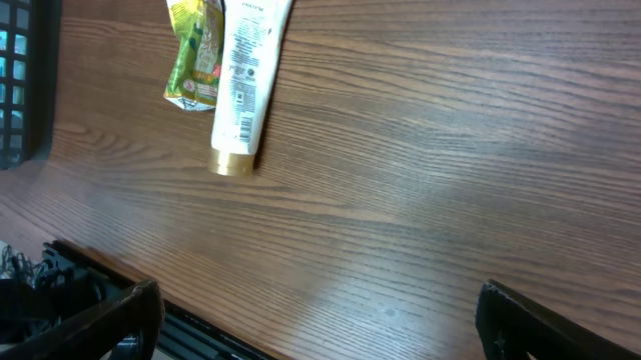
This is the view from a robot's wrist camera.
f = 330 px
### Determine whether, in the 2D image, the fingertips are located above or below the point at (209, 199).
below

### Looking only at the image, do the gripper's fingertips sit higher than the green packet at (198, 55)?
no

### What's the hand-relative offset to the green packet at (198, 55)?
13.0 cm left, 4.7 cm up and 30.1 cm forward

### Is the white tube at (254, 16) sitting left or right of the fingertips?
left

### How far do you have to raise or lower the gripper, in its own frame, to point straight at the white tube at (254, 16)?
8.4 cm up

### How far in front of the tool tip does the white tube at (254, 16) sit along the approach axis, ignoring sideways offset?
28.9 cm

